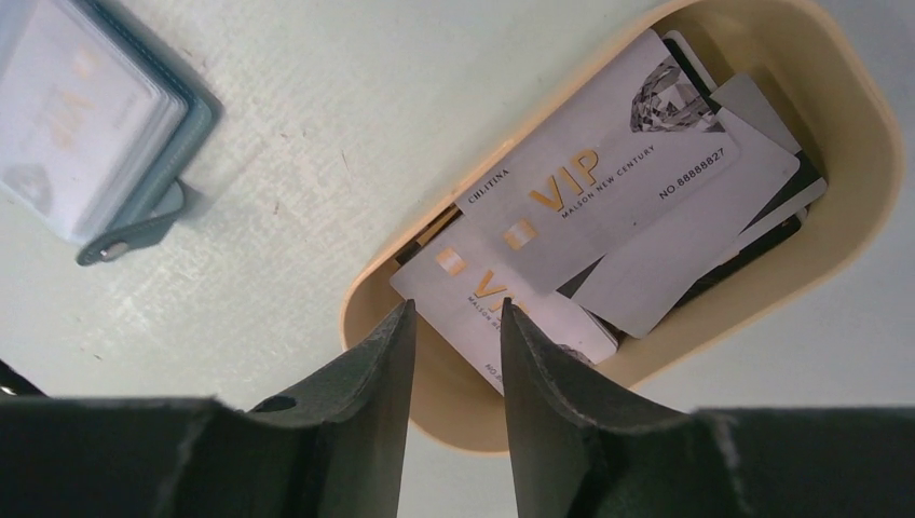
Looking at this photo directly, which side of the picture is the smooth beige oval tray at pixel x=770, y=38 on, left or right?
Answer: Right.
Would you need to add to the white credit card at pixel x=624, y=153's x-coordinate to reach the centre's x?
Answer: No.
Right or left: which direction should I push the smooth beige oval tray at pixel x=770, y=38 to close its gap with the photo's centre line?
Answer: Left.
